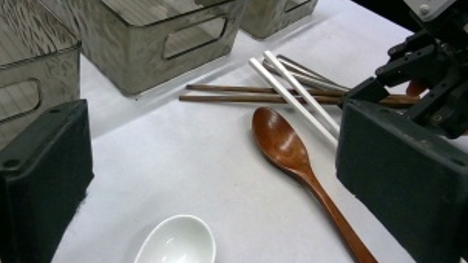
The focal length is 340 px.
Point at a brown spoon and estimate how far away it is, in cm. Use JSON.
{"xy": [280, 144], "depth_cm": 27.6}
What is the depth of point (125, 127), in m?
0.284
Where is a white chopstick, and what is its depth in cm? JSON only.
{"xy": [255, 64], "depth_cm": 36.5}
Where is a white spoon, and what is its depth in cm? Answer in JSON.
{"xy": [175, 256], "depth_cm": 20.2}
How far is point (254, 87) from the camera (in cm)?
34.2
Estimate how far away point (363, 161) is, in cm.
8.5
